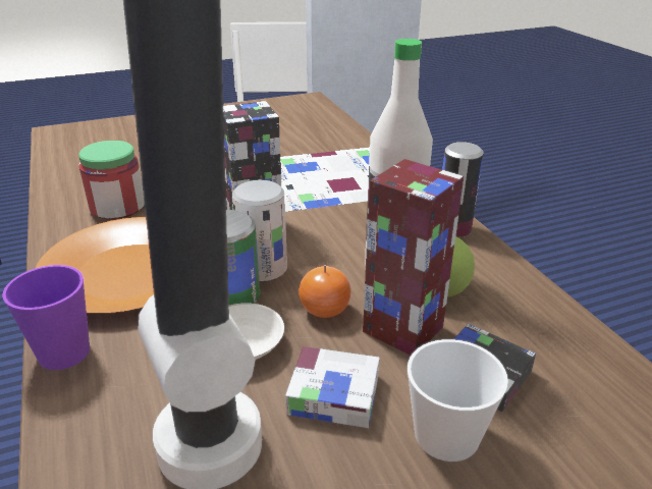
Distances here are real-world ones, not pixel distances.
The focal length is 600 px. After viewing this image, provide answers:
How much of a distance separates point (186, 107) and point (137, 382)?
14.81 inches

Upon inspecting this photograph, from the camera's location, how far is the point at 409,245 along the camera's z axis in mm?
610

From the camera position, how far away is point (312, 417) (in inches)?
23.58

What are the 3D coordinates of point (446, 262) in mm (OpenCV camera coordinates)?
(132, 19, 656)

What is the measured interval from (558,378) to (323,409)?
0.859 feet

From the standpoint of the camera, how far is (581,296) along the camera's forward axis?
2.33 metres

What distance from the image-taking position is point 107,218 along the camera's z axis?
36.74 inches

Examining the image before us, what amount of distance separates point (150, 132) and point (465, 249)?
0.46 meters

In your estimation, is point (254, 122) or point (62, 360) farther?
point (254, 122)

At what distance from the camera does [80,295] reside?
2.083 ft

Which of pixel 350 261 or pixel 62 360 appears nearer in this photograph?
pixel 62 360

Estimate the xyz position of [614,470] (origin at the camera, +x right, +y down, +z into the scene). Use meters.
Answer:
(0.265, 0.207, 0.551)

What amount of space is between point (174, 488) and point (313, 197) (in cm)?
56.5

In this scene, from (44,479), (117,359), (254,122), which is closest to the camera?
(44,479)

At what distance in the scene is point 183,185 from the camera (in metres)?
0.40

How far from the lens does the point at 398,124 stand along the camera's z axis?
700 millimetres

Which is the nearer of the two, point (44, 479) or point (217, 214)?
point (217, 214)

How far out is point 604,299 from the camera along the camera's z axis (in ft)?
7.62

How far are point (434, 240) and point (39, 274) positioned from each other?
0.43m

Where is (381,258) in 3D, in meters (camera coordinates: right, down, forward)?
(0.059, 0.015, 0.642)

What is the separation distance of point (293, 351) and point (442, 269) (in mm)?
192

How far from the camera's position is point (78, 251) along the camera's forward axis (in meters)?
0.84

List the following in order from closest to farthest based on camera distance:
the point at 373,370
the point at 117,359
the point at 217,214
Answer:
1. the point at 217,214
2. the point at 373,370
3. the point at 117,359
